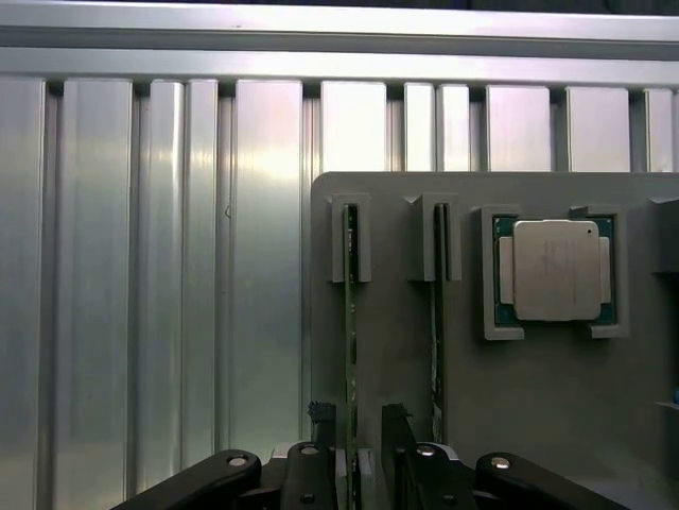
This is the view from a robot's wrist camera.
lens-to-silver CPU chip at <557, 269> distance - 176 mm
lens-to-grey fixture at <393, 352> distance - 185 mm
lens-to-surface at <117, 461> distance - 187 mm
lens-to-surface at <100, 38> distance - 195 mm
